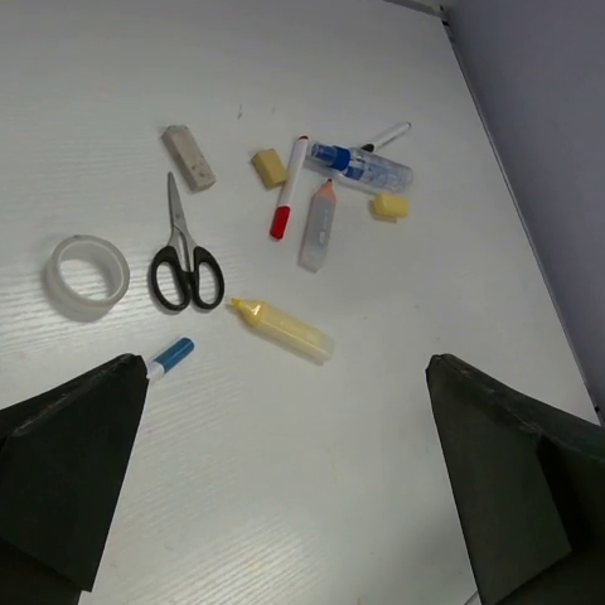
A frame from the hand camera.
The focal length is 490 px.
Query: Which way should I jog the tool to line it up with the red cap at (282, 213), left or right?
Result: Left
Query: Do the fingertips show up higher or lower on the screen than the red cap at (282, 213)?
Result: Lower
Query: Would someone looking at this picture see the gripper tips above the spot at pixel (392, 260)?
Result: Nope
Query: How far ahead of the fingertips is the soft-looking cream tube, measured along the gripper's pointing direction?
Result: ~16.5 cm
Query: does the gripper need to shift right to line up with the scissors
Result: Nope
